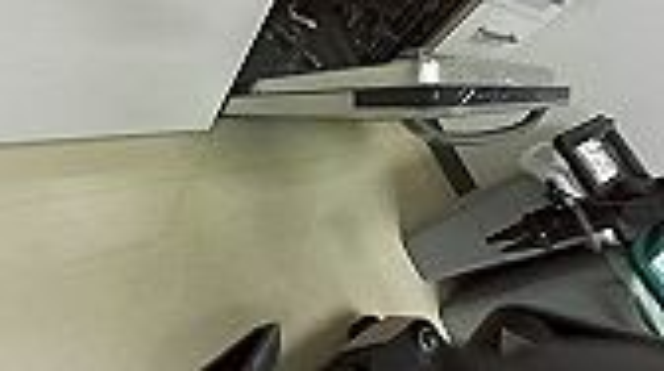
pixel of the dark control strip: 464,96
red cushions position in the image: No red cushions visible.
